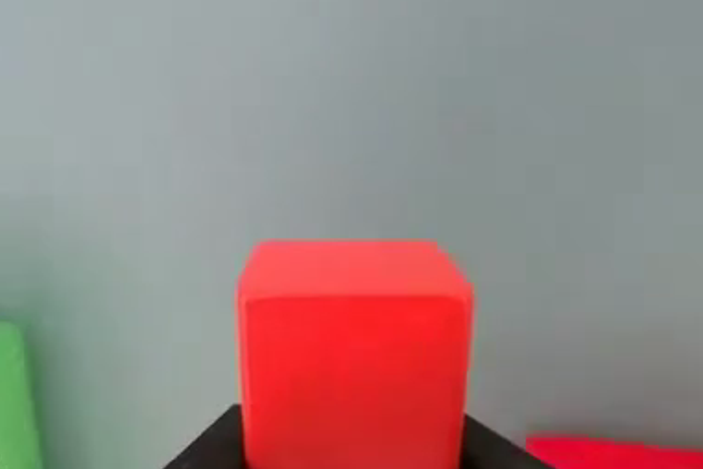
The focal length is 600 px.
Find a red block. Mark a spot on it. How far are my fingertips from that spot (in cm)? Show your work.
Where the fingertips would meet: pixel (349, 429), depth ≈ 11.0 cm
Red block: pixel (357, 311), depth ≈ 7.4 cm
Ahead = object depth - fingertip depth = 7.4 - 11.0 = -3.6 cm
Right of the fingertips ≈ -0.2 cm
Down from the fingertips ≈ -2.1 cm
Total distance = √(ahead² + right² + down²) = √((-3.6)² + (-0.2)² + (-2.1)²) = 4.2 cm
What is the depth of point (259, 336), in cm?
7.6
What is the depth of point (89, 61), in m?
0.178
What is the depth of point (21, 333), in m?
0.211
